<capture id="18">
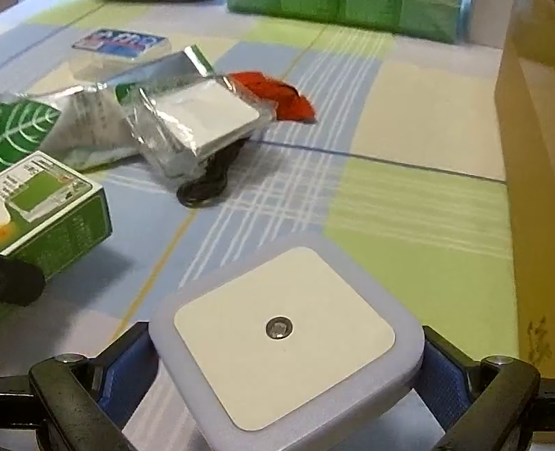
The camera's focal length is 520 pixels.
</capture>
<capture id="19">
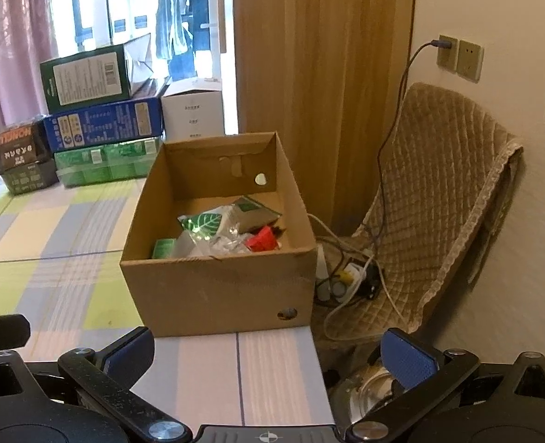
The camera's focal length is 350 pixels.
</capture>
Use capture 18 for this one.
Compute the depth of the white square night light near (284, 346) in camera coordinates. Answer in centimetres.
11.9 cm.
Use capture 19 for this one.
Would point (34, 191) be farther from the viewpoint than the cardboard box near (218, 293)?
Yes.
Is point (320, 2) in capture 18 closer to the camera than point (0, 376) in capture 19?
No.
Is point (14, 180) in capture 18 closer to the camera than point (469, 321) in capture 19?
Yes.
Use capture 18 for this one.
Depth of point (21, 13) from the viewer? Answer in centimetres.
57.3 cm.
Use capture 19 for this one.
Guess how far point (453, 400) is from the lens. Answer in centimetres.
6.5 cm.
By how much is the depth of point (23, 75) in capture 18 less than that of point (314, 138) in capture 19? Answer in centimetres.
55.1 cm.
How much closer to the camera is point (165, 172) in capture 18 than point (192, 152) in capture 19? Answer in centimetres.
30.6 cm.
